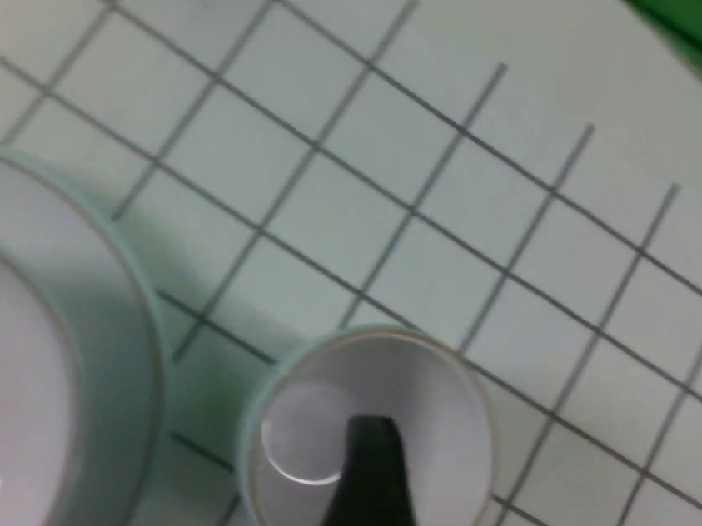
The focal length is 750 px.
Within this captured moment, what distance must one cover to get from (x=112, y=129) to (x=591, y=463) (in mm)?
226

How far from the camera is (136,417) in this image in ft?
0.80

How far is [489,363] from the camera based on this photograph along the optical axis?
300mm

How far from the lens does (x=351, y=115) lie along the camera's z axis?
0.29 meters

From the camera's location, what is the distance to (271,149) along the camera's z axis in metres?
0.28

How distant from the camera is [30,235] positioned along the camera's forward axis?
0.24m

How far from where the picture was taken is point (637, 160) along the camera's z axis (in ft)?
1.07

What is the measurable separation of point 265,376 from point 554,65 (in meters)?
0.17

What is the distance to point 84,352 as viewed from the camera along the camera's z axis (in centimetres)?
24.7

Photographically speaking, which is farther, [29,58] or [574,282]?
[574,282]

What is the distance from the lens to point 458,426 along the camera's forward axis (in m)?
0.29

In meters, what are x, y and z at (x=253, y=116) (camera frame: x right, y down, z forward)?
(-0.037, -0.055, 0.284)

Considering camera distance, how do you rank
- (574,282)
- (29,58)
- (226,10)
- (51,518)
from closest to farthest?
(51,518), (29,58), (226,10), (574,282)

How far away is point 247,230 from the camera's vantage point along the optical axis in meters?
0.28

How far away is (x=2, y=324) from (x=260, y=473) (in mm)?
103

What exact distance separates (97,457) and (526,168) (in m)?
0.20

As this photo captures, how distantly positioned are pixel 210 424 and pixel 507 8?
0.20m

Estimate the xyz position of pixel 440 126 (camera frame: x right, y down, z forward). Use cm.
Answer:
(3.5, -5.4, 30.5)

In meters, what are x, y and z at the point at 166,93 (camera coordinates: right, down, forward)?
(-0.068, -0.062, 0.275)

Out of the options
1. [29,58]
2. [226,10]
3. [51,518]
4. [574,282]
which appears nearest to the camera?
[51,518]

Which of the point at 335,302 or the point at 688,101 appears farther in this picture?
the point at 688,101

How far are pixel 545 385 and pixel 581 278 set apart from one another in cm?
4.6

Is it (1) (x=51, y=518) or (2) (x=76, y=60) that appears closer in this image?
(1) (x=51, y=518)
